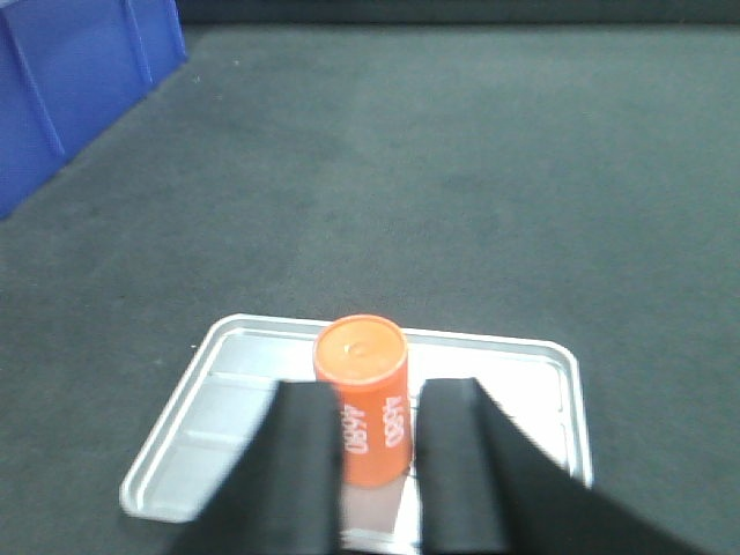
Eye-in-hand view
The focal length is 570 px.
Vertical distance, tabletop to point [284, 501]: 0.205m.
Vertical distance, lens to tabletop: 0.275m.
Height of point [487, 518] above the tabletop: 0.201m.
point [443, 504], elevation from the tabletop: 0.200m.
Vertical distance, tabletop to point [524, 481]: 0.203m.
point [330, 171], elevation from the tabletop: 0.000m.
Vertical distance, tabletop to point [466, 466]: 0.198m.
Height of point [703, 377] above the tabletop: 0.000m.
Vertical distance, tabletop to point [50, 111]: 0.054m.
